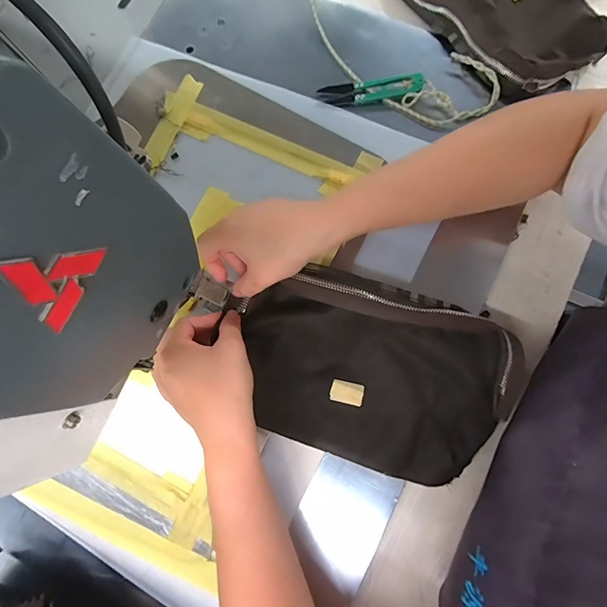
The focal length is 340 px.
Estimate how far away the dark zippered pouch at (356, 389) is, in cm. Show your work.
Edge pixels: (223, 306), (512, 412)
Real size ≈ 26.0 cm
Size in pixels = √((512 - 223)² + (412 - 306)²) = 308 px
Distance from the camera = focal length × real size / size in pixels = 340 × 26.0 / 308 = 28.7 cm
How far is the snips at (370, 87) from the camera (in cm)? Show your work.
Edge pixels: (318, 97), (425, 82)
Real size ≈ 11.1 cm
Size in pixels = √((425 - 318)² + (97 - 82)²) = 108 px
Distance from the camera = focal length × real size / size in pixels = 340 × 11.1 / 108 = 34.9 cm
